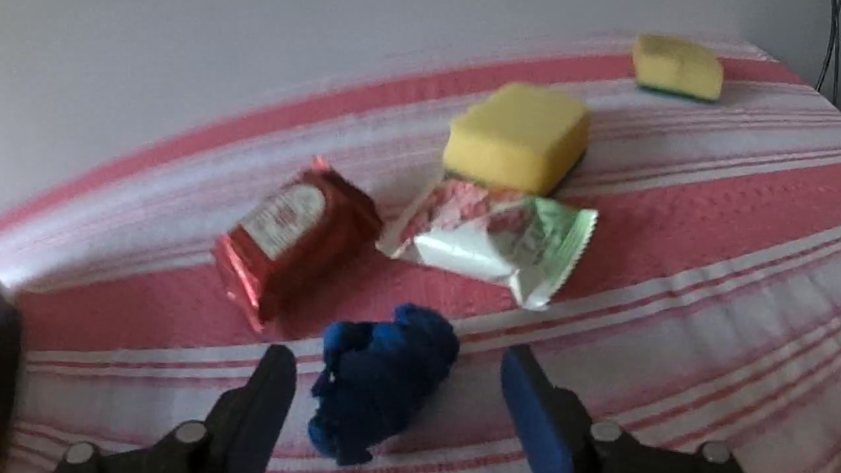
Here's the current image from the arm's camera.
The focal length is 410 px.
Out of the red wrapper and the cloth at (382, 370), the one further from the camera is the red wrapper.
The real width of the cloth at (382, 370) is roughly 4 centimeters.
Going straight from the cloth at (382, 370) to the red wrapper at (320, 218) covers 7 centimeters.
